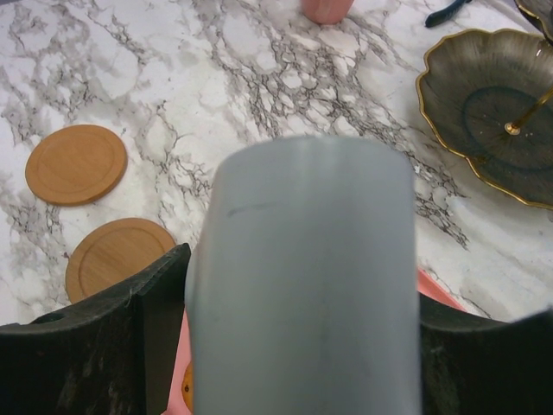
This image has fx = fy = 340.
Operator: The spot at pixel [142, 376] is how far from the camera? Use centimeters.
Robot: 9.3 cm, roughly.
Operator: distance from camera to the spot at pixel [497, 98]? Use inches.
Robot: 15.6 in from the camera.
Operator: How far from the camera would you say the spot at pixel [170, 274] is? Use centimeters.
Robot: That's 12.0 cm.
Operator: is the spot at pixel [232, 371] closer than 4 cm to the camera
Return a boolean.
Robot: False
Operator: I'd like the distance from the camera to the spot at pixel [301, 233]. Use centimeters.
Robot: I'd say 8.8 cm.
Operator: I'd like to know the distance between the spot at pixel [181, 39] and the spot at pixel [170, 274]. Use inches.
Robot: About 15.1 in, straight-line.
